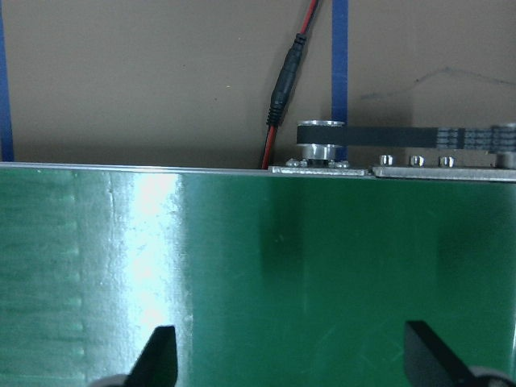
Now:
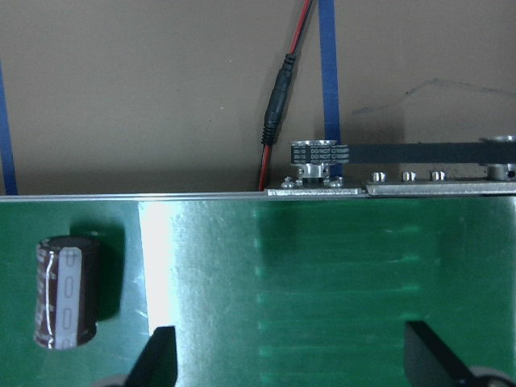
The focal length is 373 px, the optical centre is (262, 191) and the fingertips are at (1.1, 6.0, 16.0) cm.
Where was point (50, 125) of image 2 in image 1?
[51, 95]
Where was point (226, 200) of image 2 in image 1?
[230, 175]
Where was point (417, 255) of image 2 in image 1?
[421, 245]
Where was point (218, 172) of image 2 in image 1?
[221, 151]
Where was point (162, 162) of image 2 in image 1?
[164, 139]
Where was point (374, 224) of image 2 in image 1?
[379, 209]
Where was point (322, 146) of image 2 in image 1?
[329, 126]
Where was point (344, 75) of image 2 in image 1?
[354, 59]
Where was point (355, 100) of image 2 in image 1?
[364, 85]
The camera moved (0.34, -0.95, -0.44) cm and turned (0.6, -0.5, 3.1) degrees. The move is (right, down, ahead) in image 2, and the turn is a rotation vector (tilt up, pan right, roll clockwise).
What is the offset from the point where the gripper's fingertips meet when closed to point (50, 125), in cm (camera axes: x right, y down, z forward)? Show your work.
Match in image 1: (51, 95)
Lens distortion: small
With the camera's turn undone = (51, 95) rotated by (-0.6, 0.5, -3.1) degrees = (51, 111)
Parallax in y = 111 - 125 = -14 px
Pixels from centre = 111 - 191 = -80 px
Depth = (focal length * move down - pixels from centre * move ahead) / parallax = (373 * (-0.95) - (-80) * (-0.44)) / (-14) = (-354.35 - 35.2) / (-14) = -389.55 / (-14) = 27.8 cm
Right of the camera = (x - centre x) * depth / focal length = (50 - 262) * 27.8 / 373 = -15.8 cm
Down from the camera = (y - centre y) * depth / focal length = (125 - 191) * 27.8 / 373 = -4.9 cm
Offset = (right, down, depth) - fingertips = (-15.8, -4.9, 27.8) - (1.1, 6.0, 16.0) = (-16.9, -10.9, 11.8) cm
Between the fingers? no
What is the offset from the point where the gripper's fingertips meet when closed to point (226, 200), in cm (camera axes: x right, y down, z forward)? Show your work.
Match in image 1: (230, 175)
Lens distortion: small
With the camera's turn undone = (230, 175) rotated by (-0.6, 0.5, -3.1) degrees = (233, 181)
Parallax in y = 181 - 200 = -19 px
Pixels from centre = 181 - 191 = -10 px
Depth = (focal length * move down - pixels from centre * move ahead) / parallax = (373 * (-0.95) - (-10) * (-0.44)) / (-19) = (-354.35 - 4.4) / (-19) = -358.75 / (-19) = 18.9 cm
Right of the camera = (x - centre x) * depth / focal length = (226 - 262) * 18.9 / 373 = -1.8 cm
Down from the camera = (y - centre y) * depth / focal length = (200 - 191) * 18.9 / 373 = 0.5 cm
Offset = (right, down, depth) - fingertips = (-1.8, 0.5, 18.9) - (1.1, 6.0, 16.0) = (-2.9, -5.5, 2.9) cm
Between the fingers? no
